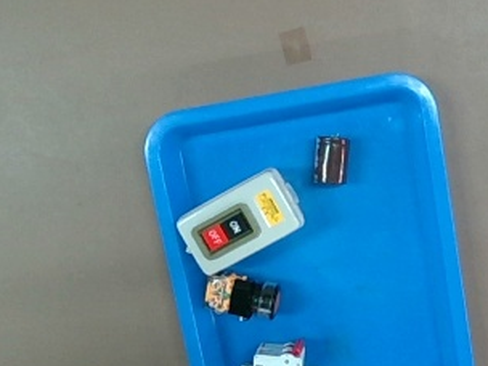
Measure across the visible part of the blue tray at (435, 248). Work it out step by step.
True size: about 26.3 cm
Edge pixels: (173, 291), (457, 244)
Size in pixels = sqrt((457 - 173)^2 + (291 - 244)^2) = 288 px
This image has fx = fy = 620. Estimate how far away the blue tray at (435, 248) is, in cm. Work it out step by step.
Depth = focal length * true size / size in pixels = 620 * 26.3 / 288 = 56.6 cm
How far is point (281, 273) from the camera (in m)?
0.601
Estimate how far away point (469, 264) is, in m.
0.596
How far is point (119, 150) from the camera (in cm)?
58.7
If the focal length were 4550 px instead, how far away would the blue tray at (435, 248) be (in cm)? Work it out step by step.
Depth = focal length * true size / size in pixels = 4550 * 26.3 / 288 = 415.5 cm
